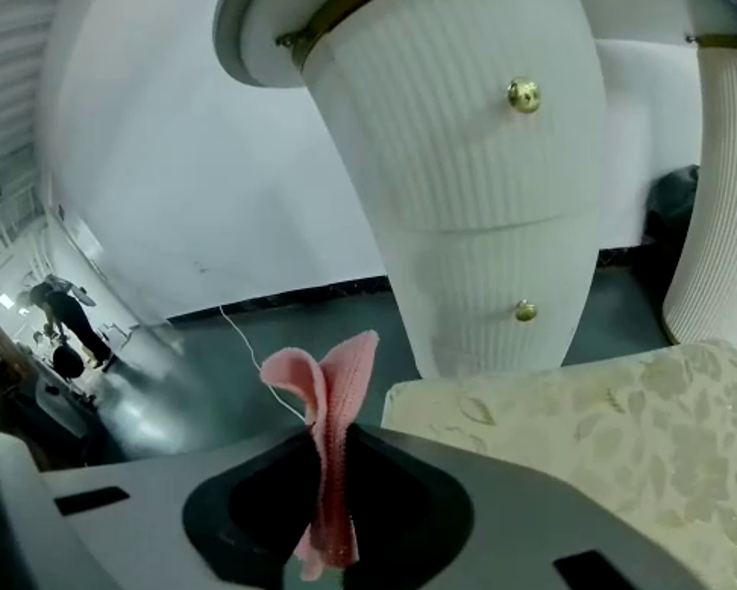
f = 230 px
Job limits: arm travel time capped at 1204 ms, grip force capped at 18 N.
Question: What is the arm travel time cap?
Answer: 1204 ms

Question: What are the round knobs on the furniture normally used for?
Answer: They are gripped to pull open a drawer or door.

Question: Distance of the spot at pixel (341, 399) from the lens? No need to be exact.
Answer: 92 mm.

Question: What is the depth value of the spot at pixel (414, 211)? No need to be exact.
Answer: 239 mm.

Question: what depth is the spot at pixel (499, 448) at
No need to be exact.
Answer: 113 mm.

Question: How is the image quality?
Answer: Slightly blurry, with wide-angle distortion.

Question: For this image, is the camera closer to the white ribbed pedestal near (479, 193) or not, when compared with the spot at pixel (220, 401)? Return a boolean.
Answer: True

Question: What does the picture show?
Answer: A gripper holds a pink cloth in a room with white ribbed furniture with brass-coloured knobs, a pale floral-patterned surface and a person bending over in the background.

